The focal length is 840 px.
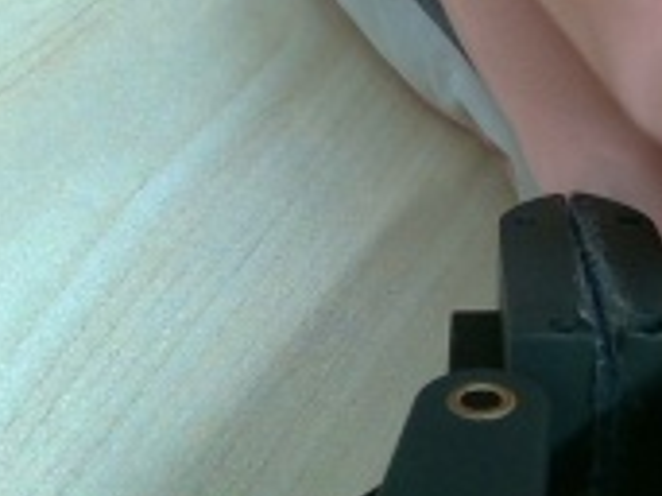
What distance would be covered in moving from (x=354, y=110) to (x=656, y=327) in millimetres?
81

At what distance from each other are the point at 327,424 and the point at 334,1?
0.075m

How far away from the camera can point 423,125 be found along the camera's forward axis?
14.4cm

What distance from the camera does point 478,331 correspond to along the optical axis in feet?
0.296

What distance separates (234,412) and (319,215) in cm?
3.3

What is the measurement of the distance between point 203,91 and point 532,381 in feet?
0.294

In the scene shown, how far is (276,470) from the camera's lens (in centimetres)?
12.6

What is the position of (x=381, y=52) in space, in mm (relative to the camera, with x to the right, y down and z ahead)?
(9, -33, 142)

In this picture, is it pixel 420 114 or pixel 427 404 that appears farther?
pixel 420 114

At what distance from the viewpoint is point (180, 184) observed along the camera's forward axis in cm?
14.1

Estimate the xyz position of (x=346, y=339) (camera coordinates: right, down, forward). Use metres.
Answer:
(0.003, 0.014, 0.132)

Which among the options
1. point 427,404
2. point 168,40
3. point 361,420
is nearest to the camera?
point 427,404

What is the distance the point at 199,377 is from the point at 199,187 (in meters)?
0.030

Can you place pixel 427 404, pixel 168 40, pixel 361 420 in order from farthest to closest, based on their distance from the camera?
pixel 168 40, pixel 361 420, pixel 427 404

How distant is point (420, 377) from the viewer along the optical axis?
0.426 ft

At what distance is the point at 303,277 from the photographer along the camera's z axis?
5.33 inches

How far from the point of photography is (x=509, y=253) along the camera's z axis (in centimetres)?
8.8

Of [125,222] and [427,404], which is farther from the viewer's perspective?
[125,222]

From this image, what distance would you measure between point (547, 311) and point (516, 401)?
0.012 metres

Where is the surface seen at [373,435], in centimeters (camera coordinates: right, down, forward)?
(0.7, 2.8, 12.7)

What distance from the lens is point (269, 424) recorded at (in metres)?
0.128

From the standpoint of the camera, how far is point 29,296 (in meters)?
0.135
